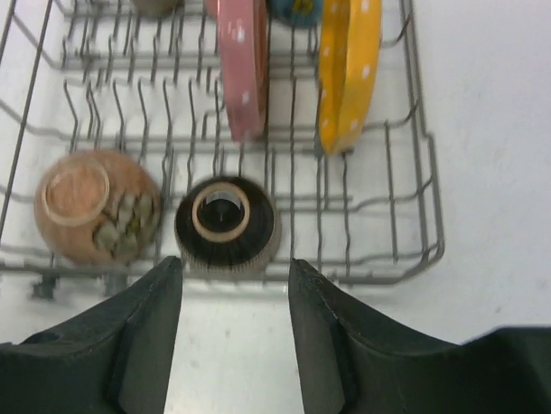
My fingers vs the scalloped orange-yellow dotted plate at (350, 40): how far apart, left to right (m)? -> The lateral shift required before the jaws line up with the scalloped orange-yellow dotted plate is 0.081m right.
Which way is the dish rack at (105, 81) from the gripper, left or right? -> Relative to my fingers, the dish rack is on my left.
How far apart sideways are the gripper tips and the terracotta bowl at (97, 196), and in what direction (m)? -> To be in line with the terracotta bowl at (97, 196), the fingertips should slide 0.132m left.
